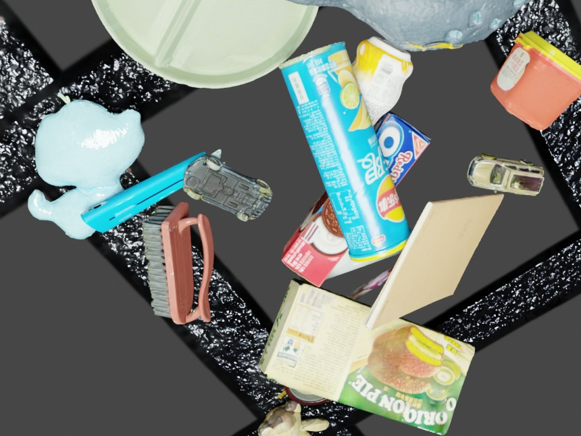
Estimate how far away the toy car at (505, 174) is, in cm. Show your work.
Edges: (468, 169), (543, 182)
Real size parallel to the image plane ≈ 9.1 cm
Apparent size = √((543 − 468)² + (182 − 169)²) = 76 px
Focal length ≈ 620 px
Distance = focal length × real size ÷ apparent size = 620 × 9.1 ÷ 76 = 74.2 cm
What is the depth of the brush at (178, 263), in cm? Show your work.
Edges: (174, 206), (188, 323)
Real size parallel to the image plane ≈ 13.5 cm
Apparent size = √((188 − 174)² + (323 − 206)²) = 118 px
Distance = focal length × real size ÷ apparent size = 620 × 13.5 ÷ 118 = 70.9 cm
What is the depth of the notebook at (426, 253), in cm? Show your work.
Edges: (367, 327), (502, 195)
Real size parallel to the image plane ≈ 21.2 cm
Apparent size = √((502 − 367)² + (327 − 195)²) = 189 px
Distance = focal length × real size ÷ apparent size = 620 × 21.2 ÷ 189 = 69.5 cm
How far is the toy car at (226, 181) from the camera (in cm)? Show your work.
Edges: (191, 163), (261, 214)
Real size parallel to the image plane ≈ 9.8 cm
Apparent size = √((261 − 191)² + (214 − 163)²) = 87 px
Distance = focal length × real size ÷ apparent size = 620 × 9.8 ÷ 87 = 69.8 cm
